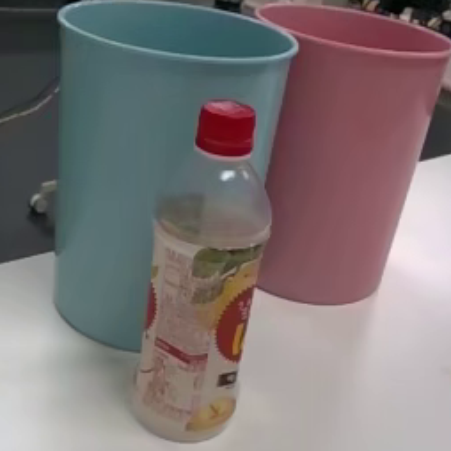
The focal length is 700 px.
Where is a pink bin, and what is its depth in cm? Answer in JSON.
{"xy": [348, 146], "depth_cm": 52.8}
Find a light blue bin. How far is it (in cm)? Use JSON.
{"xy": [155, 157], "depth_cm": 43.3}
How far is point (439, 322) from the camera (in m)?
0.592
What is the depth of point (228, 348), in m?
0.411
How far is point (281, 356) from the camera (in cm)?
52.4
